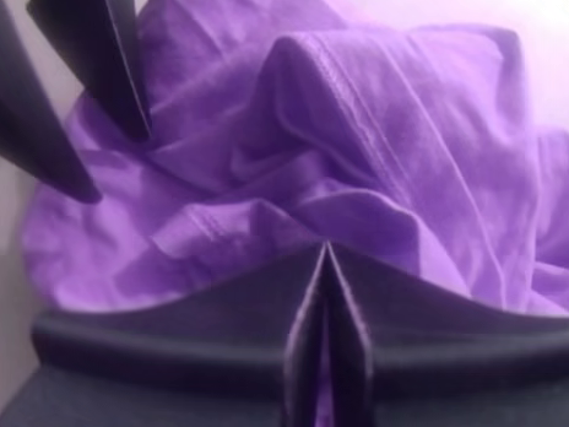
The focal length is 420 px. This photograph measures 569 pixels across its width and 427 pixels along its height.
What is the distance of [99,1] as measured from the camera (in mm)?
127

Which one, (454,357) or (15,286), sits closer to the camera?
(454,357)

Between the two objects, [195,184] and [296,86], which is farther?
[195,184]

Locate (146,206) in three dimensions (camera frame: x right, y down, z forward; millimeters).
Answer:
(-54, -1, 158)

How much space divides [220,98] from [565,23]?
21.1 centimetres

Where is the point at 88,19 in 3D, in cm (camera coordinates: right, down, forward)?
(-7.4, -6.7, 13.1)

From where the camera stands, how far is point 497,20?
20.2 centimetres

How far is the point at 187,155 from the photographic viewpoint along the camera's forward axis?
15.6 centimetres

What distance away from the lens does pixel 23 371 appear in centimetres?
21.3

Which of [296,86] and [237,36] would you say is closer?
[296,86]

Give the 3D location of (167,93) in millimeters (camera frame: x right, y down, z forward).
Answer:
(-47, -46, 159)

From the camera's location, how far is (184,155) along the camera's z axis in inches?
6.15

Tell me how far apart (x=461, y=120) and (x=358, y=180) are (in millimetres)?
37

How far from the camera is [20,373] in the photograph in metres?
0.21

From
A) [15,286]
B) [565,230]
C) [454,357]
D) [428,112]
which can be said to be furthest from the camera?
[15,286]

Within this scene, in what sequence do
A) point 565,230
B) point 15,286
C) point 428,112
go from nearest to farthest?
point 428,112 < point 565,230 < point 15,286

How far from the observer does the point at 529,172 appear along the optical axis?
119 mm

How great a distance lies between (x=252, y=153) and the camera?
147 mm

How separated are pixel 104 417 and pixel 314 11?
15.9 centimetres

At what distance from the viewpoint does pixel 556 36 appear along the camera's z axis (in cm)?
19.5

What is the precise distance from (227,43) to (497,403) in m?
0.15

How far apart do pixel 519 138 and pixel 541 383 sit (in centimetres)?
10.4

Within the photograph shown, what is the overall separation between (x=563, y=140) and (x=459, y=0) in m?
0.12
